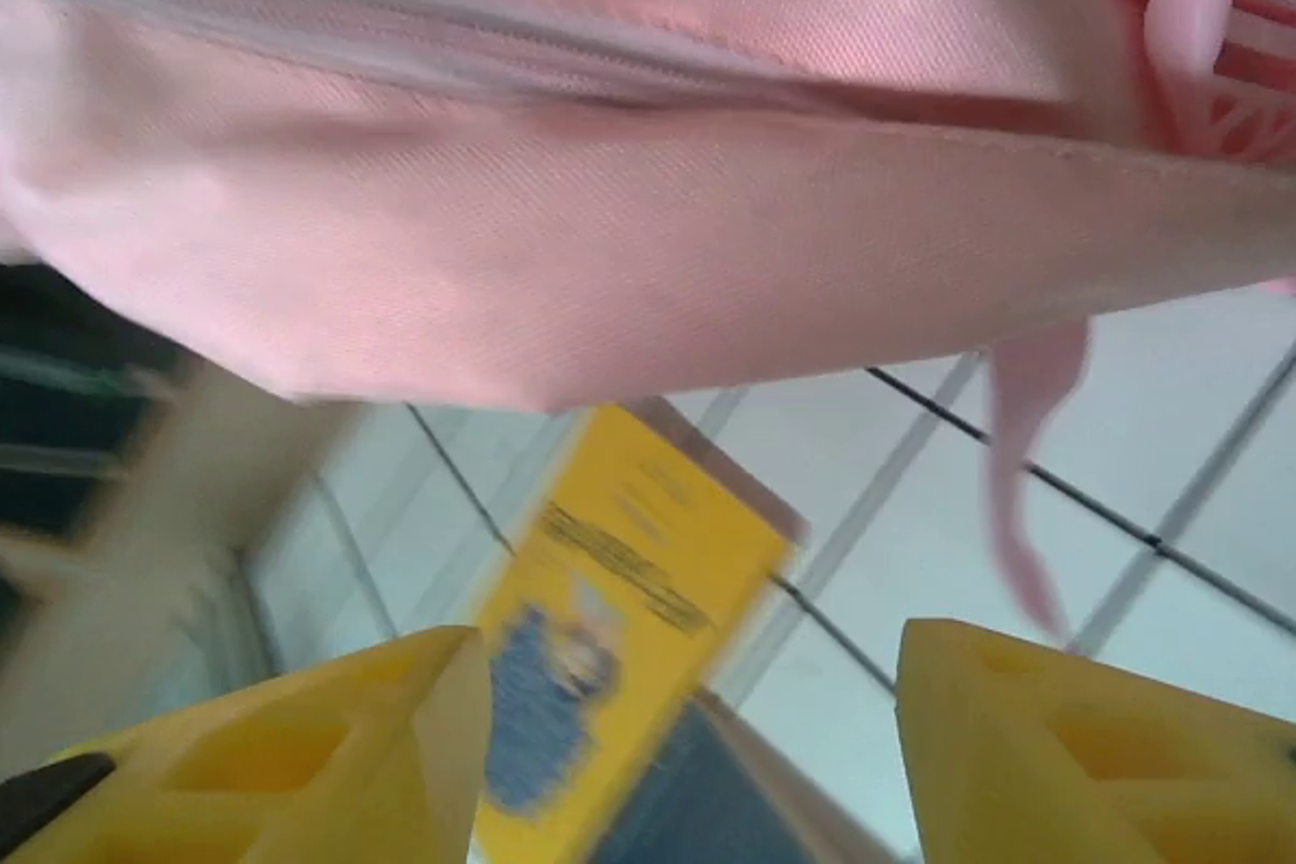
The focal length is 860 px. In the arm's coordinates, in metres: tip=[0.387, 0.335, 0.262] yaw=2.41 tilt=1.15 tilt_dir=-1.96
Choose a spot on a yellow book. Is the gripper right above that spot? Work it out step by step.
Yellow book: pixel (600, 658)
Where the gripper would land: (1185, 814)
Gap right in the image ≈ -0.228 m
Gap up in the image ≈ 0.077 m
Image right, in the arm's axes = (cos(yaw), sin(yaw)) = (cos(2.41), sin(2.41)) = (-0.744, 0.668)
Image up, in the arm's axes = (-sin(yaw), cos(yaw)) = (-0.668, -0.744)
Move = gap right · image right + gap up · image up = -0.228 · (-0.744, 0.668) + 0.077 · (-0.668, -0.744) = (0.118, -0.210) m
New position = tip + move = (0.387, 0.335) + (0.118, -0.210) = (0.505, 0.125) m
Distance to move = √(0.118² + (-0.210)²) = 0.241 m
Lined up (within 0.02 m)? 0.241 ≥ 0.02, so no
